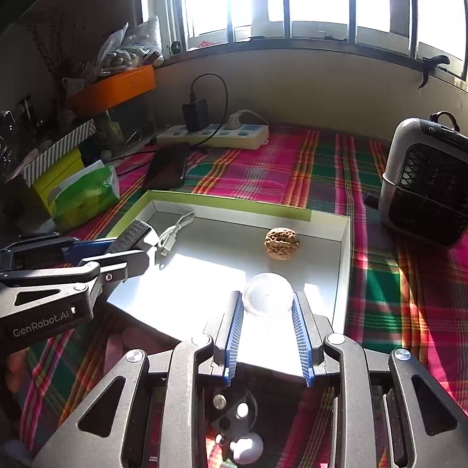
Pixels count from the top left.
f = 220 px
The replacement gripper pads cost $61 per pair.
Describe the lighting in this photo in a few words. Bright window light with strong shadows
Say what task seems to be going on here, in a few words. Gripping a small, round, translucent object
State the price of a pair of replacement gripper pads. A pair of replacement gripper pads costs $61.
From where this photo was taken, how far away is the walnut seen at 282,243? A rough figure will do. About 195mm
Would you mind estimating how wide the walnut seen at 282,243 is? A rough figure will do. About 32mm
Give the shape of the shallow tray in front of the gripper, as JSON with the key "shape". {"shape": "rectangular"}
